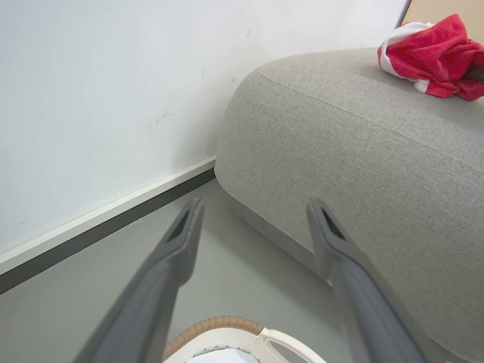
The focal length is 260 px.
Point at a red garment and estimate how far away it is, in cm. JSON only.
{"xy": [430, 56], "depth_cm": 31.6}
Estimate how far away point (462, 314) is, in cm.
29.5
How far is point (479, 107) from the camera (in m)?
0.342
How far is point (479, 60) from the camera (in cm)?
31.5
